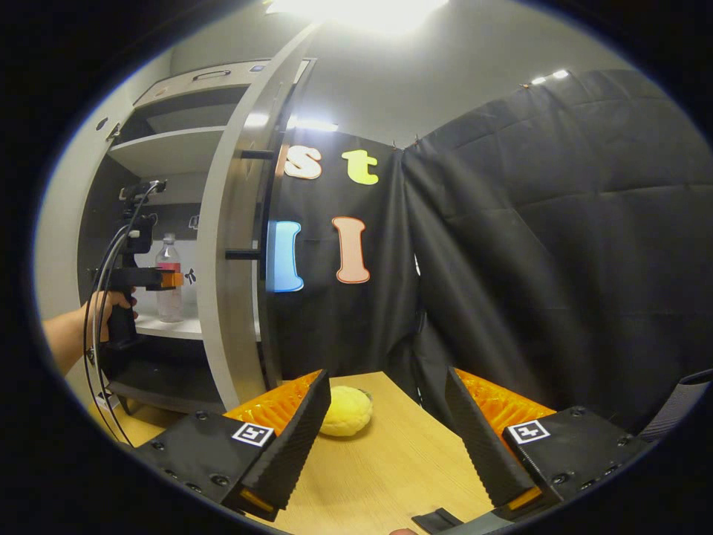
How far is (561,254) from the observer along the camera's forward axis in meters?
0.493

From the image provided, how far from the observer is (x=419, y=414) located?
1.837ft

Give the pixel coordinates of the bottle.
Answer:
(168,256)

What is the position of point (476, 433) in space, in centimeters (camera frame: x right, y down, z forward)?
(5.0, 8.4, 7.0)

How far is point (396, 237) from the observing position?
1.046 m

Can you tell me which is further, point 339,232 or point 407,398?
point 339,232

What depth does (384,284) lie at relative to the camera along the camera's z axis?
0.986 metres

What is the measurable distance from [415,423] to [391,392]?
0.693ft

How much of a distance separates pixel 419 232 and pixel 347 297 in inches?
17.91

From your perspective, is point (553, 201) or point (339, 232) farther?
point (339, 232)

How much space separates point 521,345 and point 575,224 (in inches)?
18.23

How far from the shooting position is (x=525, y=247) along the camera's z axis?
59.9 cm

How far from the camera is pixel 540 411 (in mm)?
65

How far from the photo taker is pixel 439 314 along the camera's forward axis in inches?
35.23

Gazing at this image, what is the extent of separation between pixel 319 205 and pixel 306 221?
0.104m

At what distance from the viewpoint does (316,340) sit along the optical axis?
847 mm

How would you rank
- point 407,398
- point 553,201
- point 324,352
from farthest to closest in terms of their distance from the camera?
point 324,352 → point 407,398 → point 553,201

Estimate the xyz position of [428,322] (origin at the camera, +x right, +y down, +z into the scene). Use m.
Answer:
(0.308, 0.271, 0.966)

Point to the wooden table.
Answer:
(385, 461)
